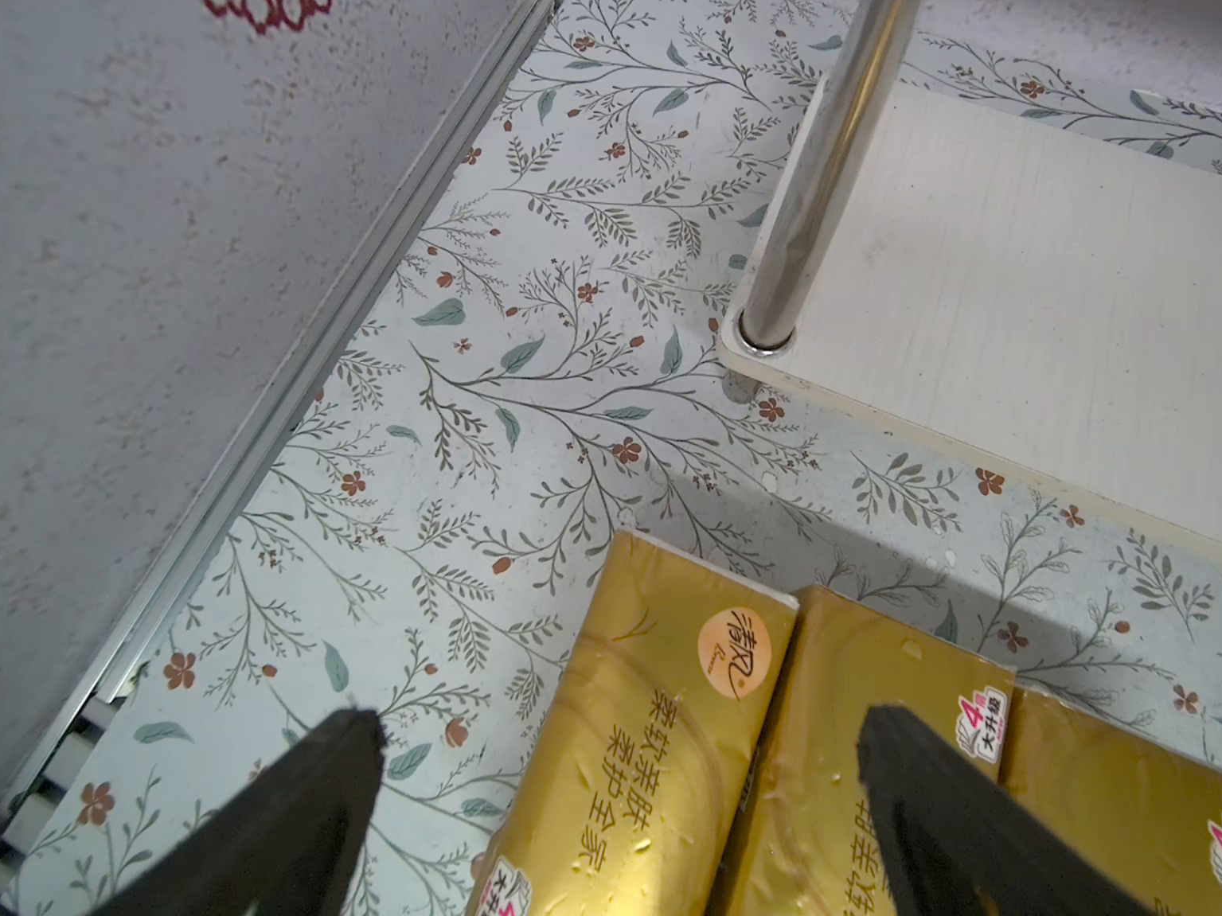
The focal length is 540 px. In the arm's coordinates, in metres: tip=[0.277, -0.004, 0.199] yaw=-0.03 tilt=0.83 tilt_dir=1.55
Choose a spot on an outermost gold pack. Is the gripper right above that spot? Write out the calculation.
Outermost gold pack: pixel (610, 841)
Where the gripper would land: (639, 688)
Error right in the image ≈ -0.011 m
Error up in the image ≈ -0.046 m
Image right, in the arm's axes = (cos(yaw), sin(yaw)) = (cos(-0.03), sin(-0.03)) = (1.000, -0.030)
Image up, in the arm's axes = (-sin(yaw), cos(yaw)) = (0.030, 1.000)
Move = error right * image right + error up * image up = -0.011 * (1.000, -0.030) + (-0.046) * (0.030, 1.000) = (-0.012, -0.046) m
Goal = tip + move = (0.277, -0.004) + (-0.012, -0.046) = (0.265, -0.050) m
Length of the move = sqrt((-0.012)^2 + (-0.046)^2) = 0.048 m
Lined up (within 0.02 m)? 0.048 >= 0.02, so no
